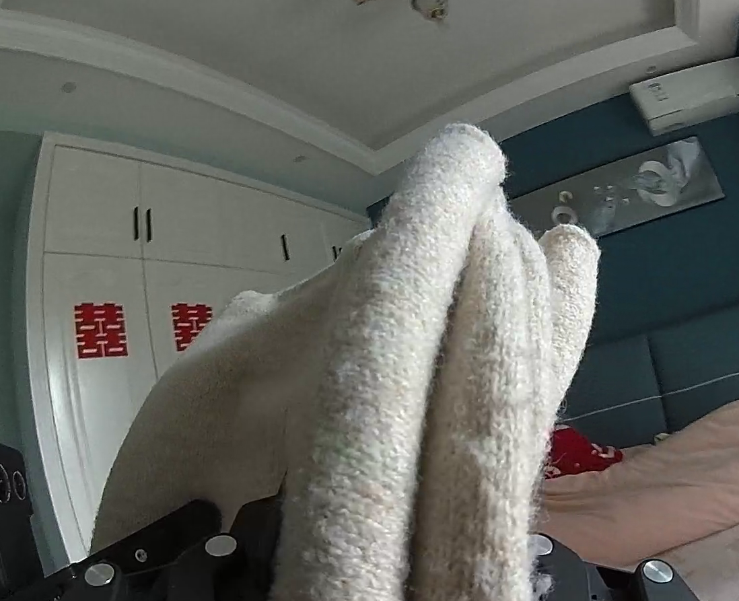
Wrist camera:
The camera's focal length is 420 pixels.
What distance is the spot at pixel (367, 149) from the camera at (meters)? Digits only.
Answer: 2.372
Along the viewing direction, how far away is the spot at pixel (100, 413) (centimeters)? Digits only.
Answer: 99.1
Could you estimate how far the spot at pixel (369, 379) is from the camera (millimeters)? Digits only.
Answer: 74
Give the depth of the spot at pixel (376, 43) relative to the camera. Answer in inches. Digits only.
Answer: 61.6
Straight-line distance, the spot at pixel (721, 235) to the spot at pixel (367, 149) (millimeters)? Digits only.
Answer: 1995
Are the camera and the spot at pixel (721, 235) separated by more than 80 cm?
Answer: Yes.
